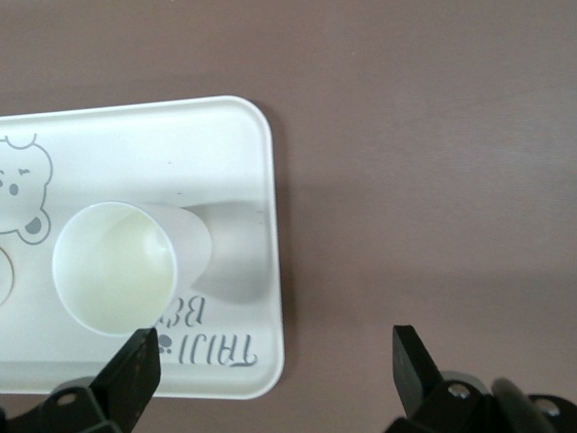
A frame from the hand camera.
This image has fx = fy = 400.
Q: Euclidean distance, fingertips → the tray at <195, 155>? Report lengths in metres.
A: Roughly 0.174 m.
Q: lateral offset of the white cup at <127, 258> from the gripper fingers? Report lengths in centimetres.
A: My estimate is 12.4 cm to the left.
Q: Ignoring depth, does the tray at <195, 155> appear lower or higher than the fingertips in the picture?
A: The tray at <195, 155> is higher in the picture.
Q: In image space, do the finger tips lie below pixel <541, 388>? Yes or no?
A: No.
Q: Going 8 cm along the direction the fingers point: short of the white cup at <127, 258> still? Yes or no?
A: Yes
